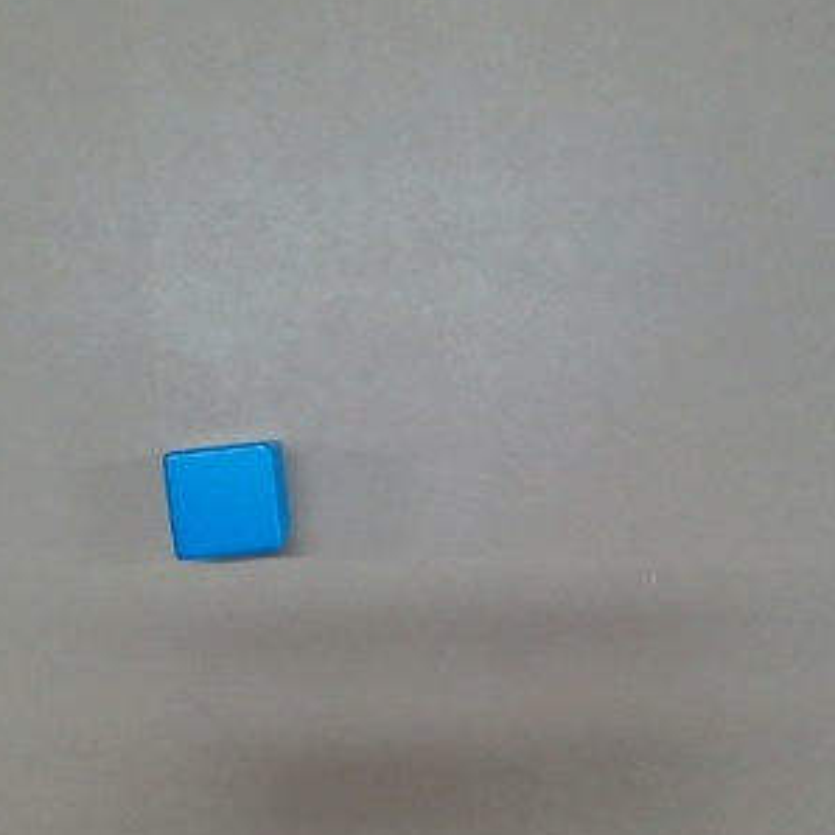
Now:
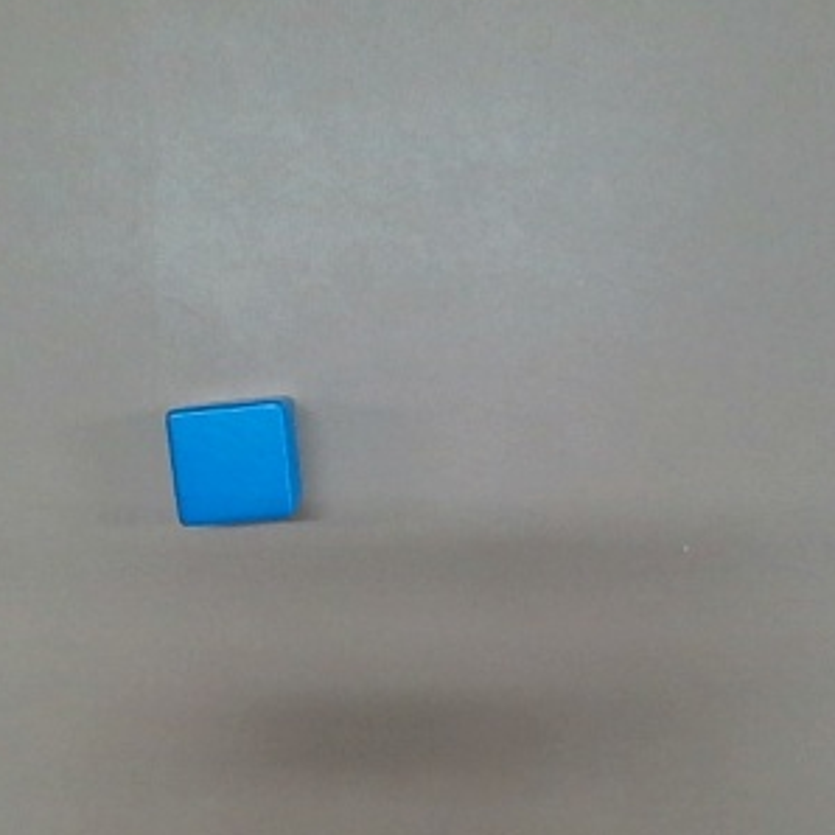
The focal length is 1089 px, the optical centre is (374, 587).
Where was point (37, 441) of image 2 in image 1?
[43, 484]
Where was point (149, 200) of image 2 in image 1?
[147, 261]
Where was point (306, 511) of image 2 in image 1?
[295, 545]
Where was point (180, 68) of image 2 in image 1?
[175, 142]
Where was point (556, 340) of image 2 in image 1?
[525, 384]
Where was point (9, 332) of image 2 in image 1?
[17, 383]
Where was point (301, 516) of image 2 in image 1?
[289, 551]
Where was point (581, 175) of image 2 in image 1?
[545, 232]
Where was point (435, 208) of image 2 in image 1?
[411, 265]
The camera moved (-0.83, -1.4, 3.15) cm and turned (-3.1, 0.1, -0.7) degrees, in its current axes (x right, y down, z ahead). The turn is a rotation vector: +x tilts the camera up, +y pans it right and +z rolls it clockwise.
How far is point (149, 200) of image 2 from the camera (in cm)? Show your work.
Same point in image 1: (147, 261)
Lens distortion: small
Without the rotation = (147, 261) rotated by (3.1, -0.1, 0.7) degrees = (145, 193)
Disparity in y = 193 - 200 = -7 px, too small to triangulate
Depth by eye ≈ 48.1 cm
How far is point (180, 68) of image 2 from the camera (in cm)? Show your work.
Same point in image 1: (175, 142)
Lens distortion: small
Without the rotation = (175, 142) rotated by (3.1, -0.1, 0.7) degrees = (174, 69)
Disparity in x = 174 - 180 = -6 px, too small to triangulate
Depth by eye ≈ 46.9 cm
